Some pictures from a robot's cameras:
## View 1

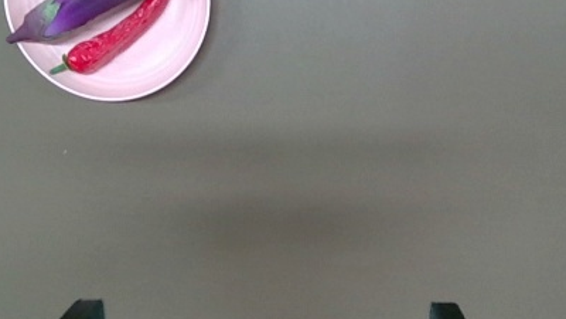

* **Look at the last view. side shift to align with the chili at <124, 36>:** Left by 167 mm
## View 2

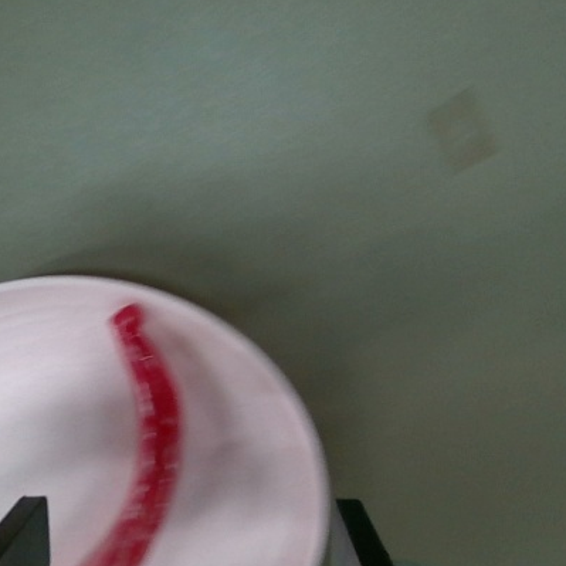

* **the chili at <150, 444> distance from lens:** 229 mm
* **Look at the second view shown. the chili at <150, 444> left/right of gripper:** Left
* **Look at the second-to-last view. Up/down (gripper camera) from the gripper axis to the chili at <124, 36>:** Up
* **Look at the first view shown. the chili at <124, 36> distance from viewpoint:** 537 mm
